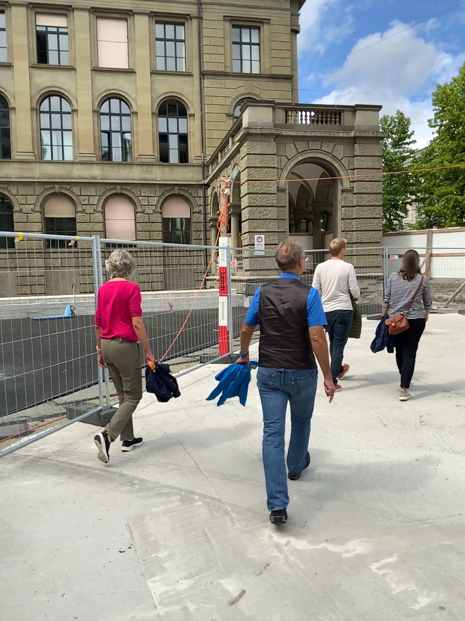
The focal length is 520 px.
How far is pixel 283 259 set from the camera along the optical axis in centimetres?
325

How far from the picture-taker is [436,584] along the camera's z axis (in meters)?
2.45

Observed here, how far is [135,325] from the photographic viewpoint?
4383mm

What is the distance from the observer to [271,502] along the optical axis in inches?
121

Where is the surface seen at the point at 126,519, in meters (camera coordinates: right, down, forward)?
(-0.68, 1.33, 3.26)

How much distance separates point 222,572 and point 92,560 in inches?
29.2

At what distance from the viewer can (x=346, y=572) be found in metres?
2.59

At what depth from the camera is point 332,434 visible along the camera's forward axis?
15.3 feet

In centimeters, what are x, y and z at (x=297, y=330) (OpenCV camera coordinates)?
(40, 13, 318)

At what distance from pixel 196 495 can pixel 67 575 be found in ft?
3.46

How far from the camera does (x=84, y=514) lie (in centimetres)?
336

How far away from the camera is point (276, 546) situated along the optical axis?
2.86 m

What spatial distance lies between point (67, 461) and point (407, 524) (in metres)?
2.78

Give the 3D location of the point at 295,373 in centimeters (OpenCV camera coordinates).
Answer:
(39, 40, 320)

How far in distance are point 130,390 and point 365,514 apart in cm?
217

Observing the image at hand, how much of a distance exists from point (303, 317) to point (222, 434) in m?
2.03

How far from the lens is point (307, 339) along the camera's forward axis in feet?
10.5
